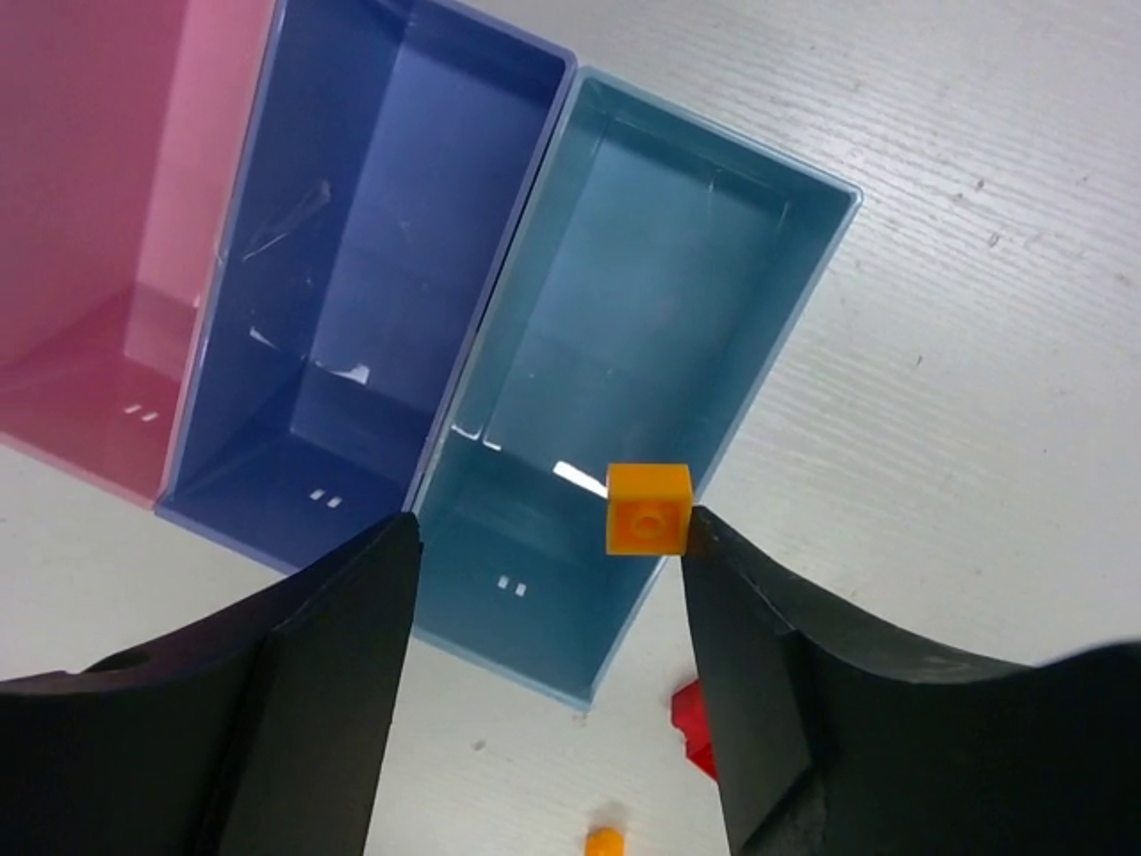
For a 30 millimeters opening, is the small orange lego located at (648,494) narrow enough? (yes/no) yes
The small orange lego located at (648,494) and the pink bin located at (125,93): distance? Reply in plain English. About 220 millimeters apart.
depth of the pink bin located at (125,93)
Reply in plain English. The depth is 227 millimeters.
